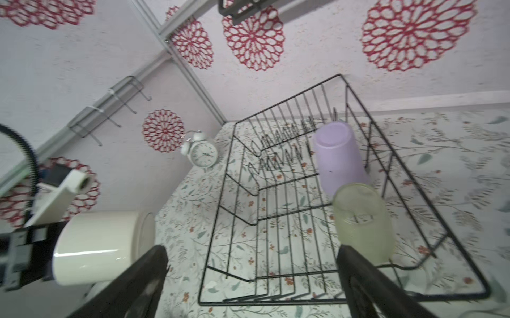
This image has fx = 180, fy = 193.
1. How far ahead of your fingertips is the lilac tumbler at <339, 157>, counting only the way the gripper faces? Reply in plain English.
I'd say 19.1 cm.
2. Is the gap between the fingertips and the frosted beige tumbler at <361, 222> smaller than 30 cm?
Yep
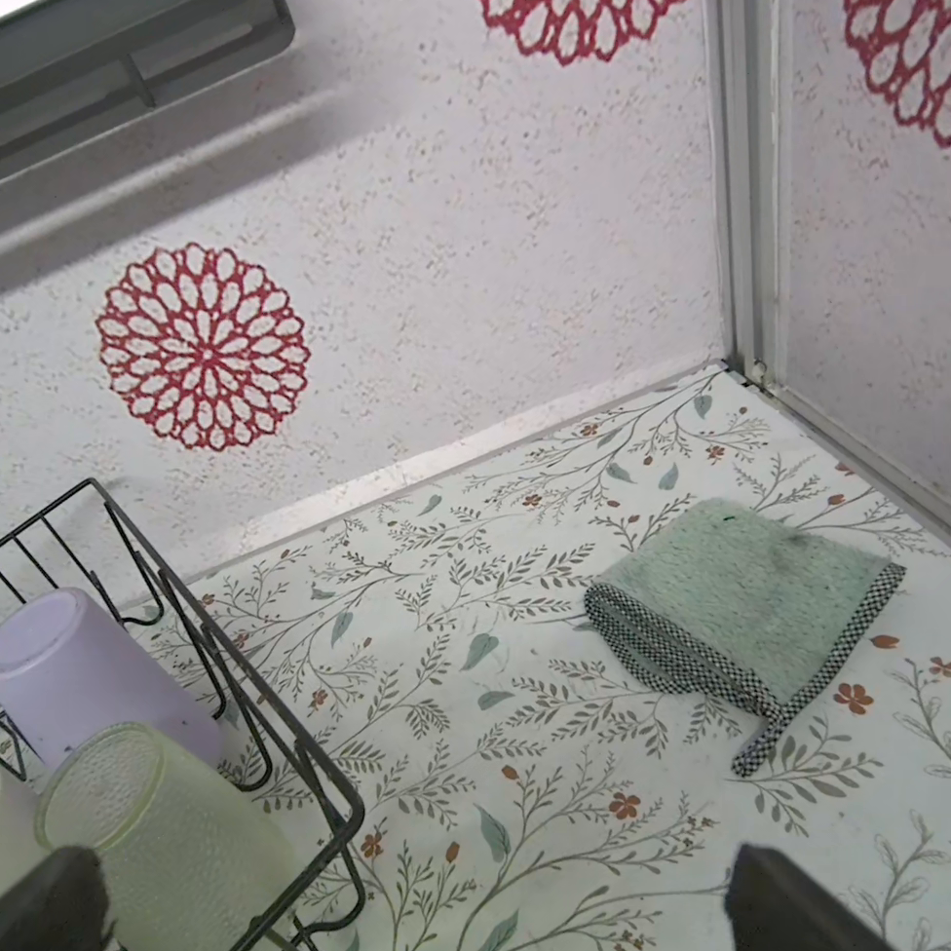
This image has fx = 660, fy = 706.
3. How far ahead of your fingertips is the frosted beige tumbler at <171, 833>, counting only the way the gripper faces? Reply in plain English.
I'd say 12.3 cm.
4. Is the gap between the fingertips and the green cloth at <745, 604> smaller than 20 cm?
Nope
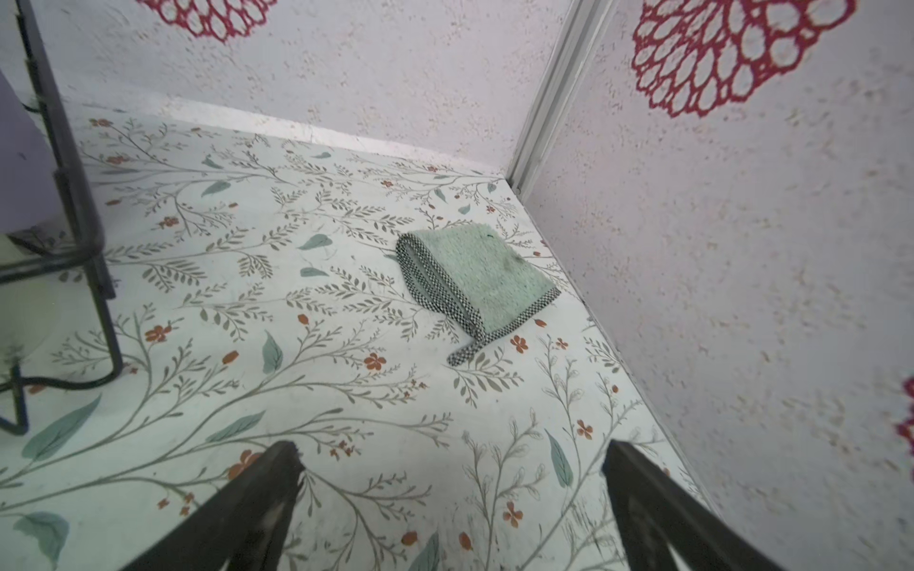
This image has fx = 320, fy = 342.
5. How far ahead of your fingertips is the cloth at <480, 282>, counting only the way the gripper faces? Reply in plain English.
I'd say 21.0 cm.
